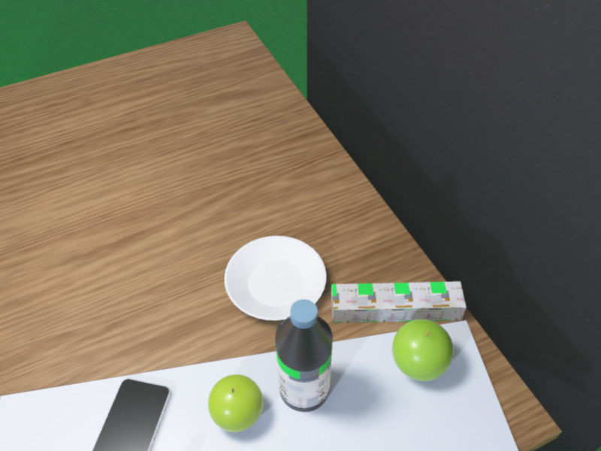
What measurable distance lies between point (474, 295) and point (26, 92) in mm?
987

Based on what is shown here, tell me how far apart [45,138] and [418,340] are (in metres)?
0.793

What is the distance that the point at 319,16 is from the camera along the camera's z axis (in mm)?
1408

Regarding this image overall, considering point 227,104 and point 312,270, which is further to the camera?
point 227,104

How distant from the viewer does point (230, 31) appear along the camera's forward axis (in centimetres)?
136.5

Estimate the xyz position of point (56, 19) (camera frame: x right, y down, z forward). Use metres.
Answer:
(-1.114, -0.939, 2.779)

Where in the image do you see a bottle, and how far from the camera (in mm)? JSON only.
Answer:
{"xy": [303, 357], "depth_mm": 691}

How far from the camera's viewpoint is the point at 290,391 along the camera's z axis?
0.764 metres

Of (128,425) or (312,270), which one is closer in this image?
(128,425)

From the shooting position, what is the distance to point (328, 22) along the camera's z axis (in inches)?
54.10

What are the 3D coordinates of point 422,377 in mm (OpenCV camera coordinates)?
(159, 198, 792)

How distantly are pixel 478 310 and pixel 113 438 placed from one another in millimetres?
741

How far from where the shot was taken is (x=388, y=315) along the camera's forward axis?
875 millimetres

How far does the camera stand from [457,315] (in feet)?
2.883

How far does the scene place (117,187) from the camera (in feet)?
3.493

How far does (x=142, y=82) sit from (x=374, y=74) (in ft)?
1.572

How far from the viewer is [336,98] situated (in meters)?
1.482
